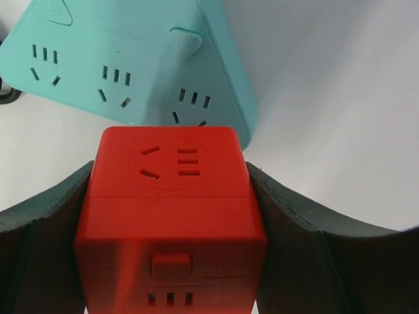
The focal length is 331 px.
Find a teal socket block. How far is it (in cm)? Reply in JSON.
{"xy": [128, 35], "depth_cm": 16.1}
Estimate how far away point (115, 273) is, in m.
0.10
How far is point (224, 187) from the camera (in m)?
0.11
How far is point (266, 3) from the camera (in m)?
0.17
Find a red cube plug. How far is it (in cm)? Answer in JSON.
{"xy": [171, 222], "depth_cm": 9.8}
